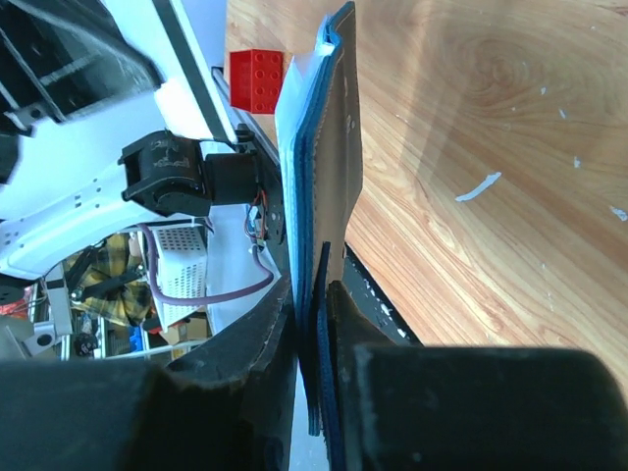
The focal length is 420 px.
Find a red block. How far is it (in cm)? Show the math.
Location: (256, 64)
Edge pixels: (257, 49), (257, 113)
Size in pixels = 113 - 49 = 64 px
True size: about 6.3 cm
Depth = focal length * true size / size in pixels = 420 * 6.3 / 64 = 41.3 cm
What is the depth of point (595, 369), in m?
0.034
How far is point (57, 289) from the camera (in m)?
0.818
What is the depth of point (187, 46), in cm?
19.2
